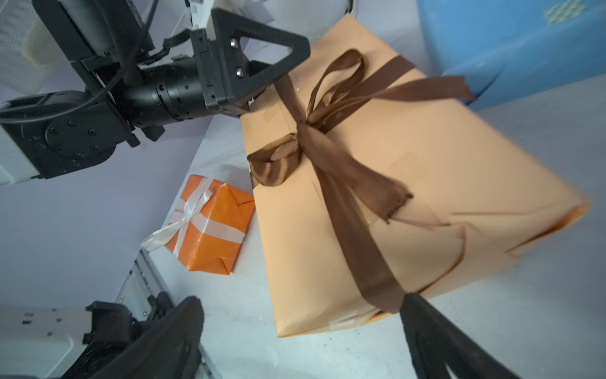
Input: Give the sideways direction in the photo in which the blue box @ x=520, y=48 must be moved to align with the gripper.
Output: left
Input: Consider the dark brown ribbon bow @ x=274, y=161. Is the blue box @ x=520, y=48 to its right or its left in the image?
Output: right
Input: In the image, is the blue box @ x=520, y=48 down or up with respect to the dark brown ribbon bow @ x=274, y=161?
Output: up
